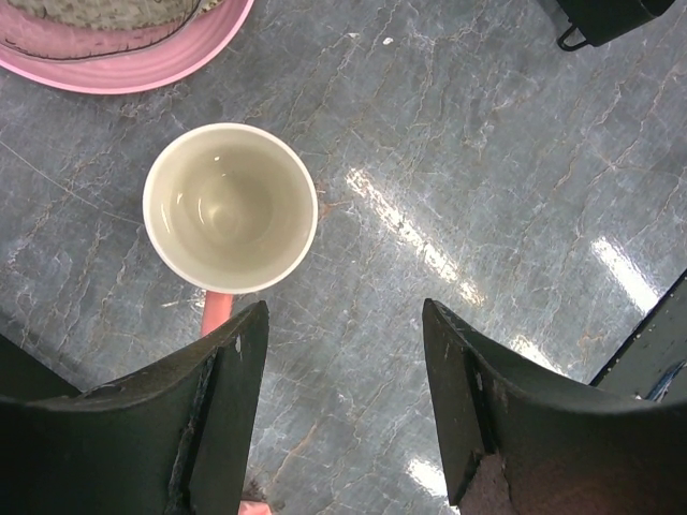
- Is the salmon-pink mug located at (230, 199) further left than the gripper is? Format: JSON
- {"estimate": true}
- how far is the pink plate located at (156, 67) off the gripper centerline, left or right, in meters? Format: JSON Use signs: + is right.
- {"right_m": -0.117}
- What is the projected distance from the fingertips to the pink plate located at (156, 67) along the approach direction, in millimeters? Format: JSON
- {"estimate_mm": 175}
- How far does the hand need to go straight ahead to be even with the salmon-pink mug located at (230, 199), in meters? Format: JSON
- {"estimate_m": 0.143}
